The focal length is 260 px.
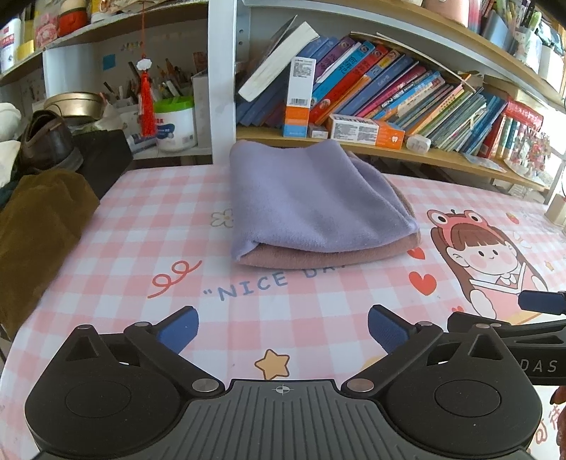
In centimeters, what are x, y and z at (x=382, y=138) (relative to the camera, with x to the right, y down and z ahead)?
(18.0, -19.3, 43.4)

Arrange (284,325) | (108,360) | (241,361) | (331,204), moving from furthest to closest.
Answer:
(331,204), (284,325), (241,361), (108,360)

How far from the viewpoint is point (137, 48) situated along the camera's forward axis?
47.0 centimetres

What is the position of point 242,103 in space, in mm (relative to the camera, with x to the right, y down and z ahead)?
(-76, -256, 431)

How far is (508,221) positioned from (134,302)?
59.7cm

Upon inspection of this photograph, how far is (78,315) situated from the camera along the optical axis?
0.184 m

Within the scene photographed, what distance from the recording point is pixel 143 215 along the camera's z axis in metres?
0.304

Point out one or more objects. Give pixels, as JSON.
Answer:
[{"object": "brown garment", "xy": [39, 226]}]

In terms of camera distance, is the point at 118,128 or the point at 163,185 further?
the point at 118,128

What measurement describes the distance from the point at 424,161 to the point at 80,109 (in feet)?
2.213

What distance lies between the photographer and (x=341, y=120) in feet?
1.364

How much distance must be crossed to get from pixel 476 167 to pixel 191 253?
0.595 metres

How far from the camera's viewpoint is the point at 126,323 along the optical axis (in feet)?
0.618

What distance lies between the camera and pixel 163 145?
44.5 cm

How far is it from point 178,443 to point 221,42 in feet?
1.373

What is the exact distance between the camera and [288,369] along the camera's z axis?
176 millimetres

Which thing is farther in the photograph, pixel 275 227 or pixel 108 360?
pixel 275 227

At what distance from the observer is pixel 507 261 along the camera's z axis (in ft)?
0.927
